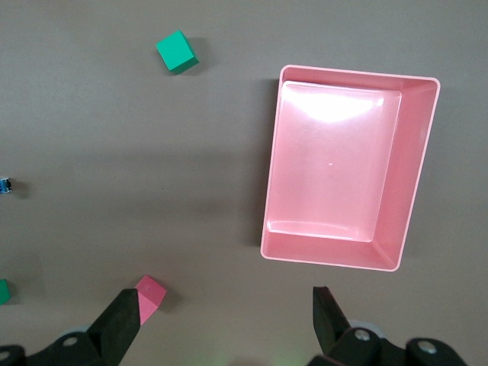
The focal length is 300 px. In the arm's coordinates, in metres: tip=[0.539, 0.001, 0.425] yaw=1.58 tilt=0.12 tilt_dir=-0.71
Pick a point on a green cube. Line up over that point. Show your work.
Green cube: at (177, 52)
Spot straight below the gripper: (255, 169)
Error right in the picture ≈ -0.128 m
Error up in the picture ≈ 0.208 m
Picture right, in the arm's axes = (cos(yaw), sin(yaw)) = (cos(1.58), sin(1.58)) = (-0.009, 1.000)
Picture up, in the arm's axes = (-sin(yaw), cos(yaw)) = (-1.000, -0.009)
Move = error right × picture right + error up × picture up = -0.128 × (-0.009, 1.000) + 0.208 × (-1.000, -0.009) = (-0.207, -0.130) m
Target = tip + move = (0.539, 0.001) + (-0.207, -0.130) = (0.332, -0.129) m
Distance to move = √((-0.207)² + (-0.130)²) = 0.244 m
Lined up to begin with (within 0.02 m)? 0.244 ≥ 0.02, so no
